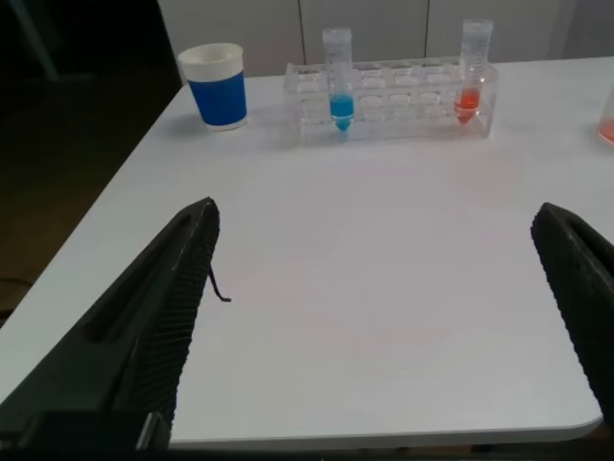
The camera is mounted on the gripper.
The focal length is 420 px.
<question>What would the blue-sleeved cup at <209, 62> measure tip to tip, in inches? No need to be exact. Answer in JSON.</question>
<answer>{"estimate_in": 4}</answer>
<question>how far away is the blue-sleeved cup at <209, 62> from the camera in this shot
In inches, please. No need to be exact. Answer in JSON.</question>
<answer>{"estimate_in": 21}</answer>
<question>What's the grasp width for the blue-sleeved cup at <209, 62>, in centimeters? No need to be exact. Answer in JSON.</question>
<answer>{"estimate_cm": 6}</answer>
